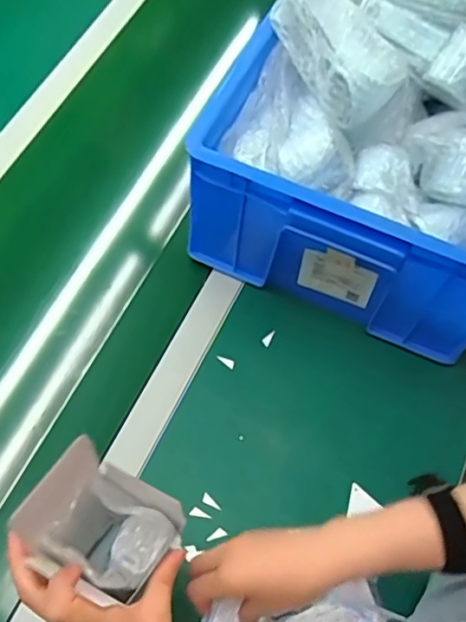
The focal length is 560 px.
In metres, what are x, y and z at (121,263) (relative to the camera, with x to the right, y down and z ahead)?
(-0.135, -0.052, 0.678)

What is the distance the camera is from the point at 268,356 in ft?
2.117

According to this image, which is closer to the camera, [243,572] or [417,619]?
[243,572]

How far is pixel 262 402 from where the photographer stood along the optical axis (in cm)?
61.1

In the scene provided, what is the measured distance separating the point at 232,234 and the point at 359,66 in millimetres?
192

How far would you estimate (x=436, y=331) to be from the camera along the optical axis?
0.628m

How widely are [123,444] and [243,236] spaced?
10.15 inches

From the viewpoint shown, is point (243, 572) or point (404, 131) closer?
point (243, 572)

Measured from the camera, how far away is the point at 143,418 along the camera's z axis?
574mm

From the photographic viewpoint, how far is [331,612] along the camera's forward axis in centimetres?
47.1

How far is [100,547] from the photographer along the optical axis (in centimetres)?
44.4

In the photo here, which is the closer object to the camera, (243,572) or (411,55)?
(243,572)

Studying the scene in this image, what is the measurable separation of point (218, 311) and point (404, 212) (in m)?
0.215

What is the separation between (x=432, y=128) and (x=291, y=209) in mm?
172

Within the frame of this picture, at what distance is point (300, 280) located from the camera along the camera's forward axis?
2.141 ft

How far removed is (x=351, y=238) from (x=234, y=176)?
4.87 inches

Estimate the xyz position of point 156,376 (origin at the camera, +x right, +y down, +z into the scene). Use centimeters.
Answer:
(-8.4, 7.2, 59.4)

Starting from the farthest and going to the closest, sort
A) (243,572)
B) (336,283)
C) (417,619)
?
(336,283) → (417,619) → (243,572)

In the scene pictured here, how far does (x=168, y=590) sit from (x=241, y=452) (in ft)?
0.775

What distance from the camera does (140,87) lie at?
1774 mm

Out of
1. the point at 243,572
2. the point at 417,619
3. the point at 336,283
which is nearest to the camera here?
the point at 243,572

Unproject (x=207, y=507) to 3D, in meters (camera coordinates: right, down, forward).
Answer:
(-0.026, 0.197, 0.536)

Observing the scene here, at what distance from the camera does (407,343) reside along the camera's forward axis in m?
0.654
